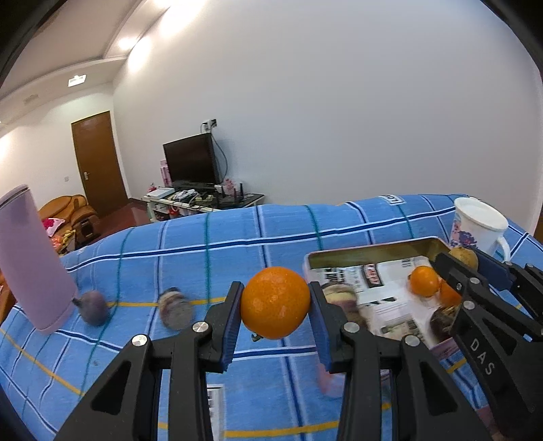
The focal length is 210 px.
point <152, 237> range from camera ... 1.0 feet
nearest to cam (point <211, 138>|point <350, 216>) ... point <350, 216>
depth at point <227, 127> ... 4.9 feet
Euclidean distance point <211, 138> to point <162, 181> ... 4.7 feet
